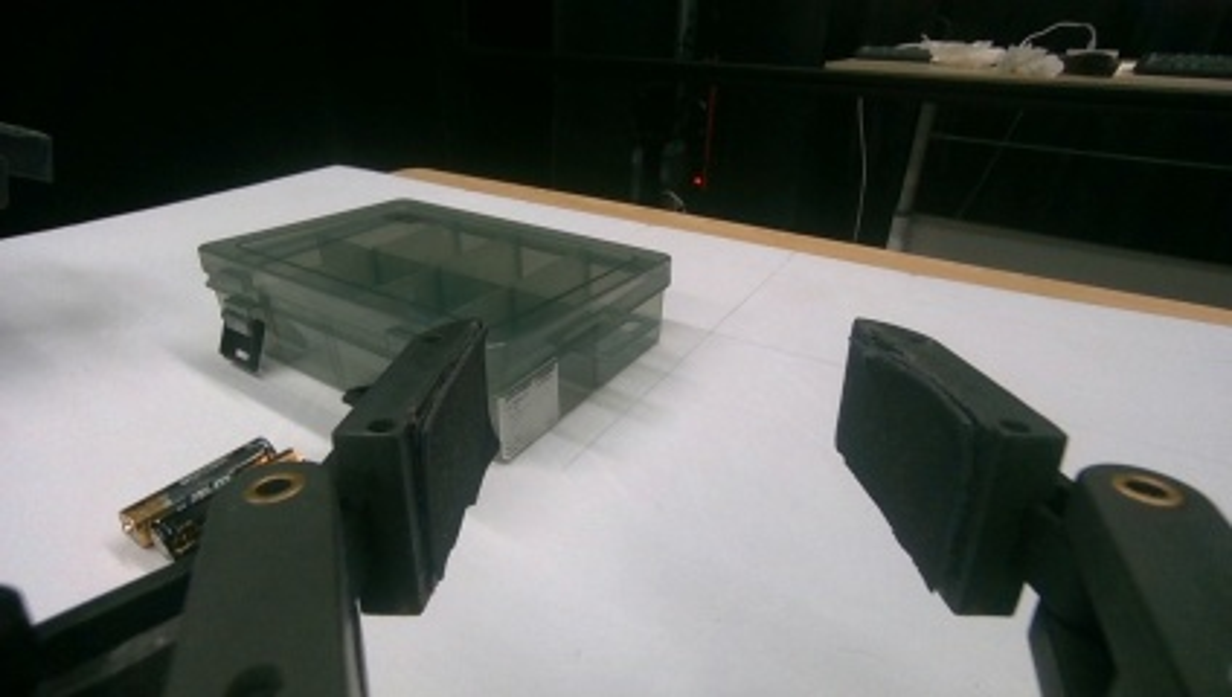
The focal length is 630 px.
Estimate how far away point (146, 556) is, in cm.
20.3
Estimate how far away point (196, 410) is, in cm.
27.6
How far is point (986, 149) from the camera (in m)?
1.505
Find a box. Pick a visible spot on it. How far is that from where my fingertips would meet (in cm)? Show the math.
Where the fingertips would meet: at (664, 385), depth ≈ 11.2 cm
Box: at (344, 283), depth ≈ 26.8 cm
Ahead = object depth - fingertip depth = 26.8 - 11.2 = 15.6 cm
Right of the fingertips ≈ -12.4 cm
Down from the fingertips ≈ -3.4 cm
Distance = √(ahead² + right² + down²) = √(15.6² + (-12.4)² + (-3.4)²) = 20.2 cm
